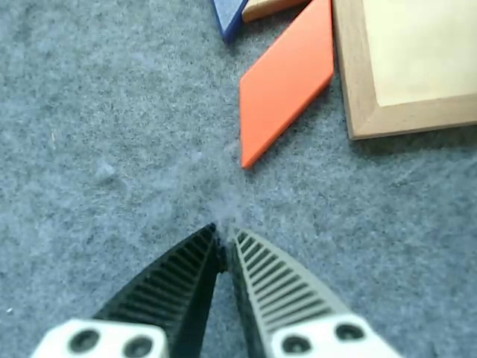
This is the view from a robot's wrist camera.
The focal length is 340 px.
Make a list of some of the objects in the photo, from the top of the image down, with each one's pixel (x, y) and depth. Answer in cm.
1. blue triangle block: [228, 13]; 13.2 cm
2. orange parallelogram block: [299, 64]; 12.6 cm
3. wooden block: [406, 66]; 12.7 cm

